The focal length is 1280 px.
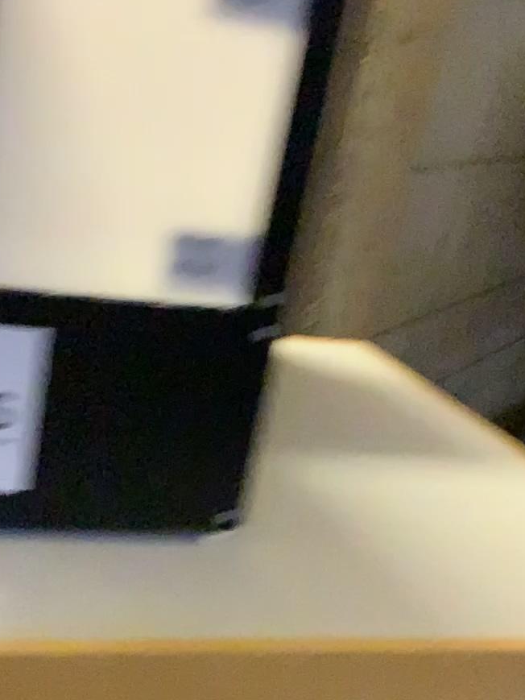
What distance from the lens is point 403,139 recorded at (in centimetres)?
244

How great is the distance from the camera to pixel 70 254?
0.93 metres

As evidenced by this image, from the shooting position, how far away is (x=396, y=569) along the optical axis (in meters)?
1.07

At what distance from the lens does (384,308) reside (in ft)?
8.87

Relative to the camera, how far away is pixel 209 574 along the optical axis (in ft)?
3.23

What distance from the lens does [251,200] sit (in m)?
0.97

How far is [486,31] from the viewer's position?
10.2 feet

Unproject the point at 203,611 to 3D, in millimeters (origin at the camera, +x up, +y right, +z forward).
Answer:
(-190, -42, 917)

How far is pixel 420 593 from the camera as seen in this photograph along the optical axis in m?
1.03

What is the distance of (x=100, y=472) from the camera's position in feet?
3.25
